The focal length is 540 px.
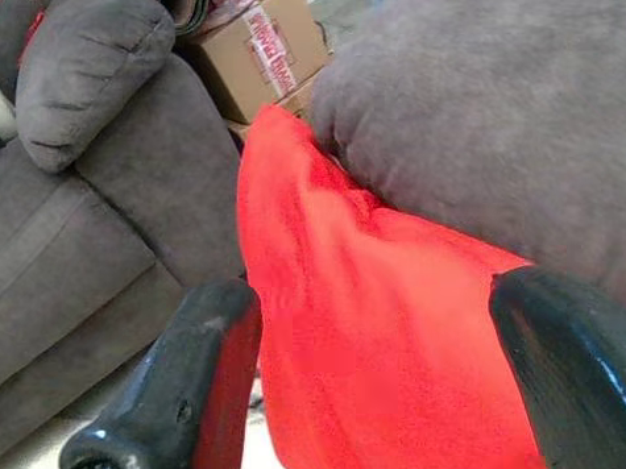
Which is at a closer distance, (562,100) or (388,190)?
(562,100)

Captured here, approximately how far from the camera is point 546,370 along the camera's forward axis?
0.082 m

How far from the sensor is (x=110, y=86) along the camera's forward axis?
72.4 centimetres

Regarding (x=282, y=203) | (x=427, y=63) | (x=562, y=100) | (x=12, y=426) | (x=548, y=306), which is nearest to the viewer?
(x=548, y=306)

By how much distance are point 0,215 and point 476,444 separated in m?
0.800

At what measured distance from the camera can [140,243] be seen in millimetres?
863

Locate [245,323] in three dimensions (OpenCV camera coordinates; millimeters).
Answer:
(-11, 15, 88)

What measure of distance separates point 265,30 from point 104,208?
45.5 centimetres

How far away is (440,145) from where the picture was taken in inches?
10.30

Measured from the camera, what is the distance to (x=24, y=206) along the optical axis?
787mm

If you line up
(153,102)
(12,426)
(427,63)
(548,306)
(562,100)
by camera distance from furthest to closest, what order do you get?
1. (12,426)
2. (153,102)
3. (427,63)
4. (562,100)
5. (548,306)

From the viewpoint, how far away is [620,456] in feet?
0.207

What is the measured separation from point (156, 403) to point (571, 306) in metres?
0.061

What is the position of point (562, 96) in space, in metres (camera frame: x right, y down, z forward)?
(0.110, -0.061, 0.236)

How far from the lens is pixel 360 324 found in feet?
0.818

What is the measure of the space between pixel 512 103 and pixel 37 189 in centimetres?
74.5

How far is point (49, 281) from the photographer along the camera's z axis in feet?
2.619

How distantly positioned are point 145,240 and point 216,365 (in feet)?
2.775

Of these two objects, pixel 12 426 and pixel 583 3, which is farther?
pixel 12 426

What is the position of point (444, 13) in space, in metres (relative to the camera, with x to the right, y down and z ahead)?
(0.070, -0.117, 0.286)

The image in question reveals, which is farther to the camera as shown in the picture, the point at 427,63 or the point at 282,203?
the point at 282,203

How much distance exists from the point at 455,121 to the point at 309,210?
0.089 meters

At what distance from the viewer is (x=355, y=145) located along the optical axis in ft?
1.028
